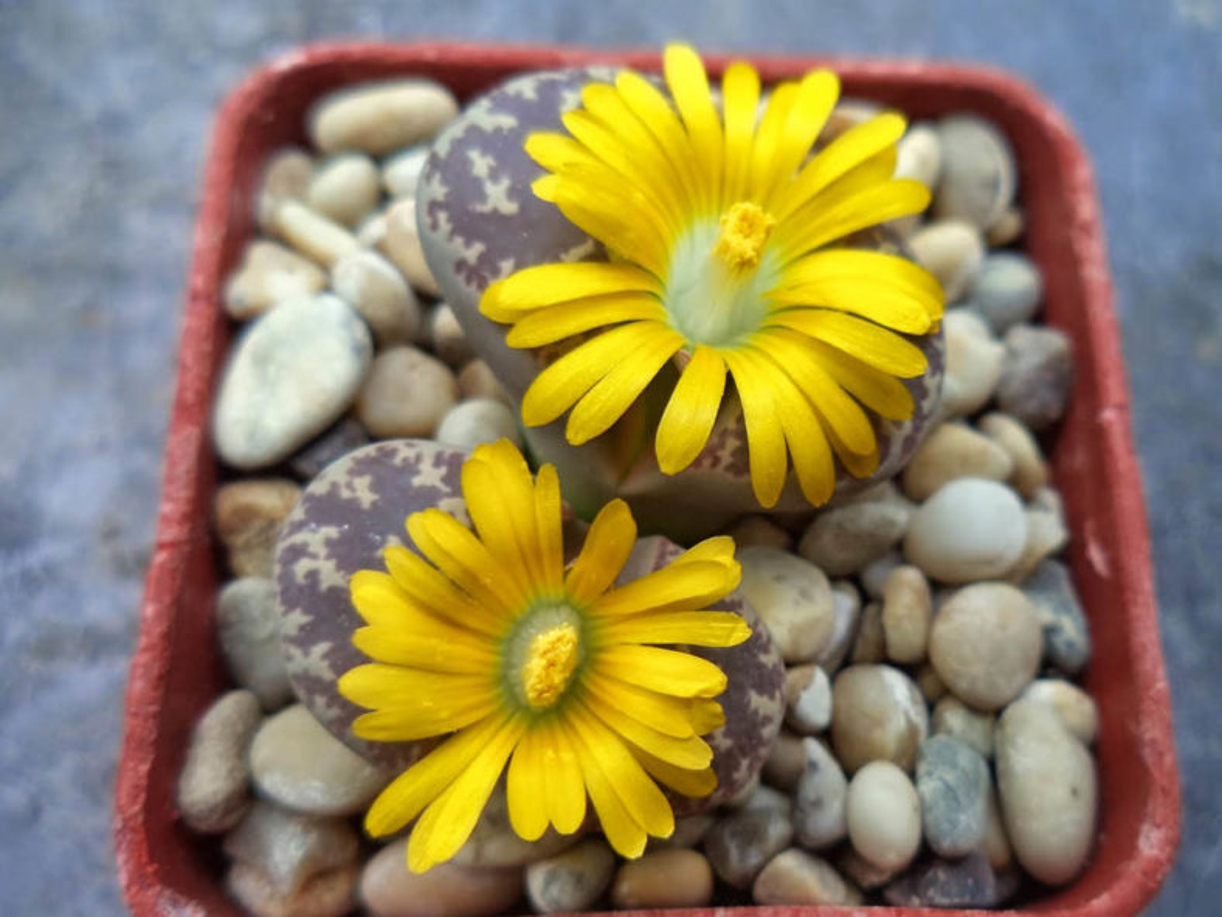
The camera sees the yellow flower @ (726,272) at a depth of 13.2cm.
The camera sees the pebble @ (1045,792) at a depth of 14.5cm.
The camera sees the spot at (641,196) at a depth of 13.0cm.
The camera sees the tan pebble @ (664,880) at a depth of 14.0cm.
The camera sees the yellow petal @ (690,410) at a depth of 12.5cm.
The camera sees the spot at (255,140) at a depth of 16.6cm.
